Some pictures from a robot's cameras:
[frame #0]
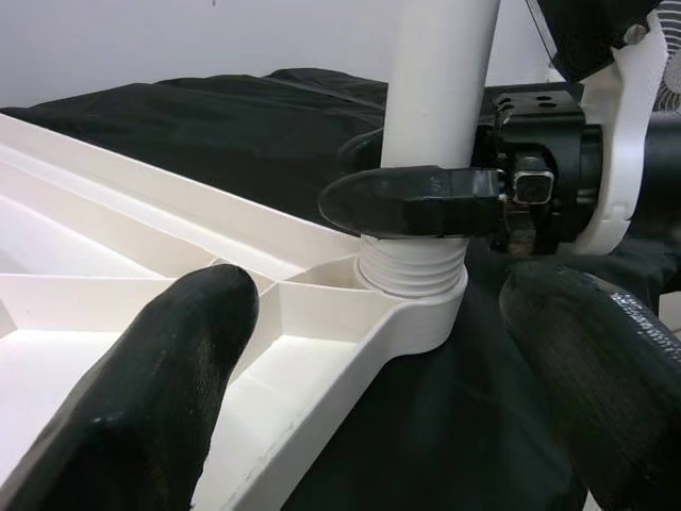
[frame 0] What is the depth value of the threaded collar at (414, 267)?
17.6 centimetres
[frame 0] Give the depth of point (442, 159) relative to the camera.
15.5 centimetres
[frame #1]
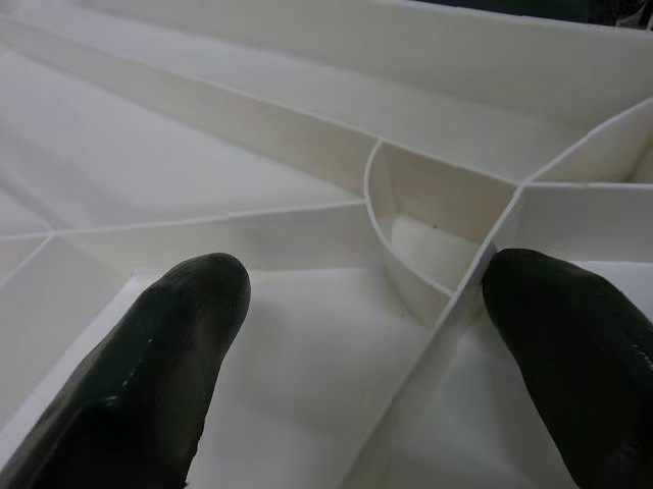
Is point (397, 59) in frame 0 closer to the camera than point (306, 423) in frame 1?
no
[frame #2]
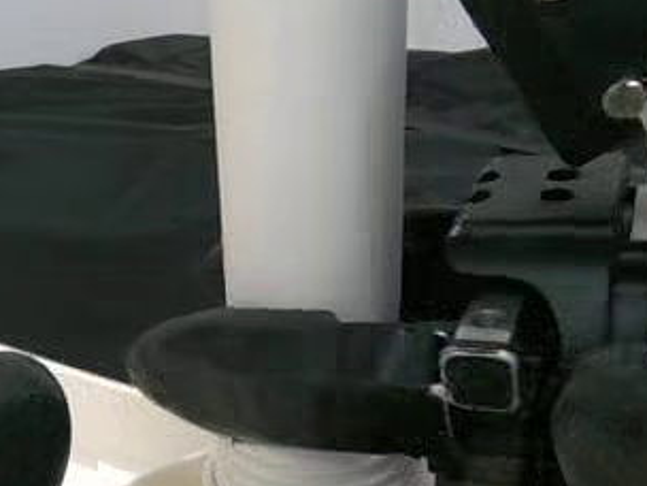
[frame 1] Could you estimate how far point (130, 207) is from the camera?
17.6 centimetres
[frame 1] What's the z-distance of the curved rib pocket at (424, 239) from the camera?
12.3 centimetres
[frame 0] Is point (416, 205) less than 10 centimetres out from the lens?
no
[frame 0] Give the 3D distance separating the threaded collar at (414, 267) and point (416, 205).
3.5 centimetres
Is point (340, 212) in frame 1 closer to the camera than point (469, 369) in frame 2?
yes
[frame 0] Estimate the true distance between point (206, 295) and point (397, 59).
11.2 centimetres
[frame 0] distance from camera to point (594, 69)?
13.5 centimetres
